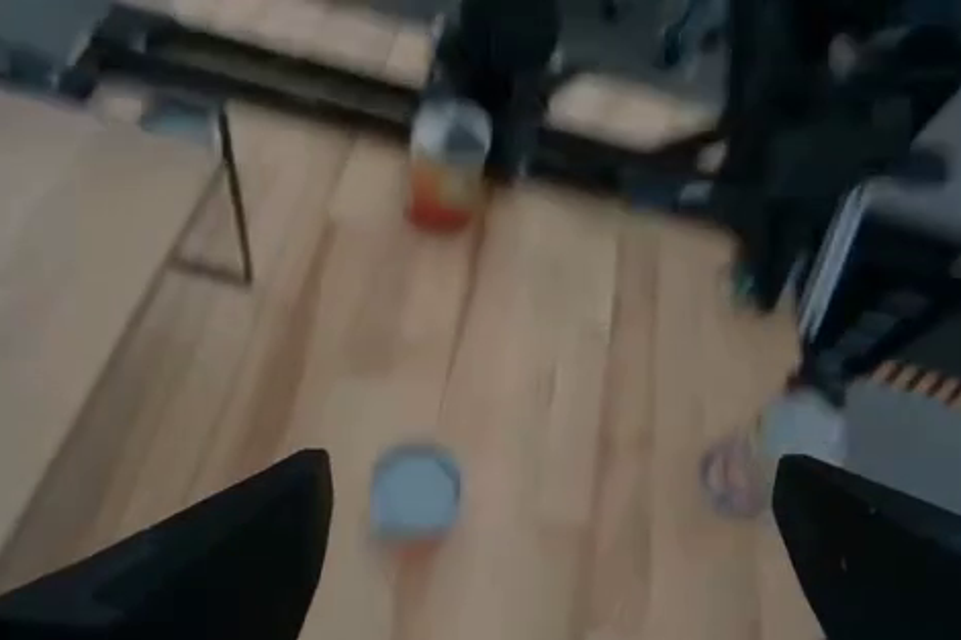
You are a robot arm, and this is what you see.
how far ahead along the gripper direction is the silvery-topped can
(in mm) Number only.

301

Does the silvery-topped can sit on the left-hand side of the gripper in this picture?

yes

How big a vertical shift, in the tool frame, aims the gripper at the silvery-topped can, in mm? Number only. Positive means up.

-176

